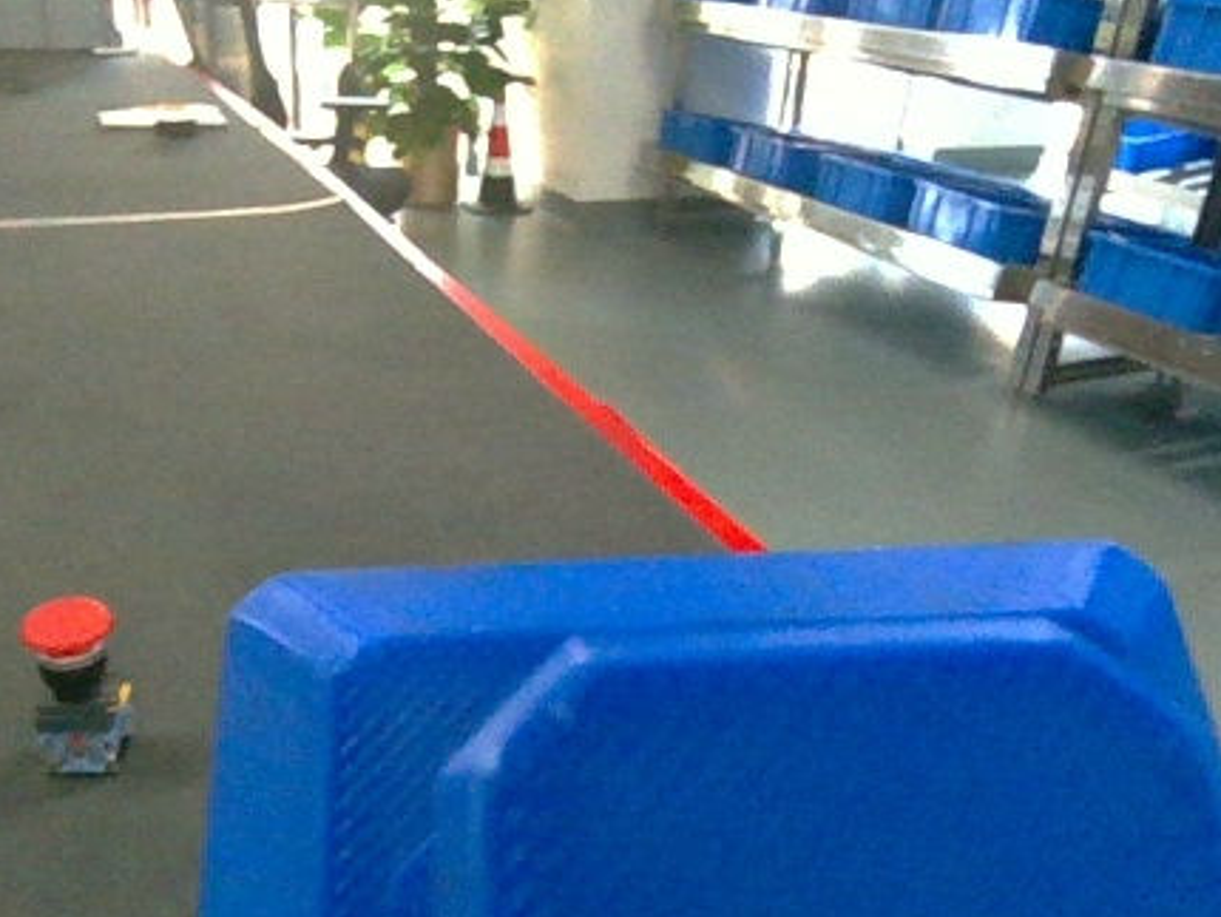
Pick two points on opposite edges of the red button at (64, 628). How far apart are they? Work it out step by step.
Real span: about 3.5 cm
Opposite edges: (27, 641), (110, 613)
Span in pixels = sqrt((110 - 27)^2 + (641 - 613)^2) = 88 px
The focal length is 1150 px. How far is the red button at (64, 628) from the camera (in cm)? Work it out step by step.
Distance from the camera = focal length * real span / span in pixels = 1150 * 3.5 / 88 = 45.7 cm
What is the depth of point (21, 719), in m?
0.55
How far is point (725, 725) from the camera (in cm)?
6.3
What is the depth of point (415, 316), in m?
1.13
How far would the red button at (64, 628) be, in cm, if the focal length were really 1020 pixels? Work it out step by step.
Distance from the camera = focal length * real span / span in pixels = 1020 * 3.5 / 88 = 40.6 cm
